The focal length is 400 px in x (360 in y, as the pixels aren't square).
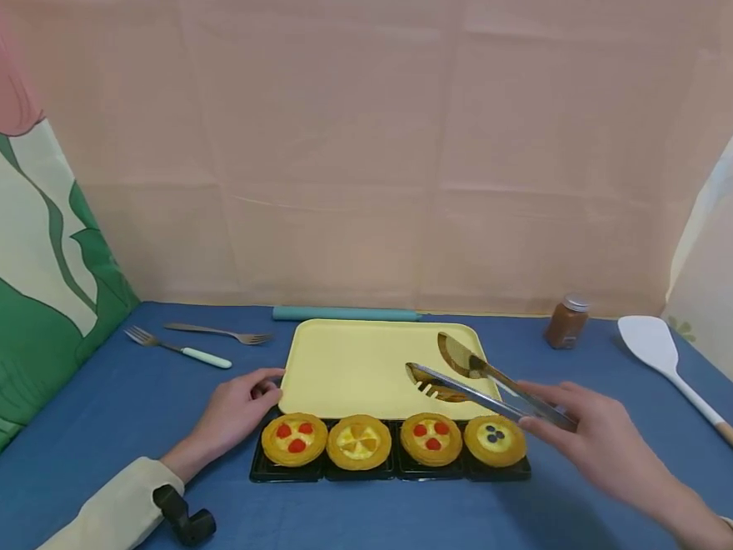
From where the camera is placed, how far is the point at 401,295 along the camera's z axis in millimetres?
749

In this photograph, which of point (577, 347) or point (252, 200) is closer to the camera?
point (252, 200)

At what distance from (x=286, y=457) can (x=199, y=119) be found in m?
0.48

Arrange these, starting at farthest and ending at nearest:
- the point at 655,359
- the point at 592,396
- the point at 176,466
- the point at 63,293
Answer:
the point at 655,359
the point at 63,293
the point at 176,466
the point at 592,396

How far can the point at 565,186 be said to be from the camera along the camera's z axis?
1.908ft

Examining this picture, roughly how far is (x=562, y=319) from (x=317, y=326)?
416mm

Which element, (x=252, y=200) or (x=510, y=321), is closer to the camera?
(x=252, y=200)

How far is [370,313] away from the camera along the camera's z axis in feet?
2.38

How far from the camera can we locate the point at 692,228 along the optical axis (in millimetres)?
707

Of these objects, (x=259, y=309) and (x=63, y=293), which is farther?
(x=259, y=309)

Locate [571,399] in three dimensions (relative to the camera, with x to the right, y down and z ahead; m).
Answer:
(0.199, 0.135, 0.371)

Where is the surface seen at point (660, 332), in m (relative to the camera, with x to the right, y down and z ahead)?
(0.523, 0.113, 0.669)

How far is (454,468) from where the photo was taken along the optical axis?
0.46 m

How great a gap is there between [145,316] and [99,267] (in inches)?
4.93

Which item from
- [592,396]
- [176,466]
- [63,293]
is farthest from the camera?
[63,293]

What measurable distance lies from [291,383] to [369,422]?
14.0 cm

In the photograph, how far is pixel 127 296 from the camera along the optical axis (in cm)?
69.8

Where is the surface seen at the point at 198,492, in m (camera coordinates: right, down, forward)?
(-0.180, 0.260, 0.435)

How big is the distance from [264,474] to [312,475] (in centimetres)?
5.4

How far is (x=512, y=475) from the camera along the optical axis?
45.9 centimetres

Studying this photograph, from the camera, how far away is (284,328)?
0.69 meters

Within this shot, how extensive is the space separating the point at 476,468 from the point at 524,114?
514 mm

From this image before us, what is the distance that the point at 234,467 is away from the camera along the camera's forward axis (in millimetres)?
463
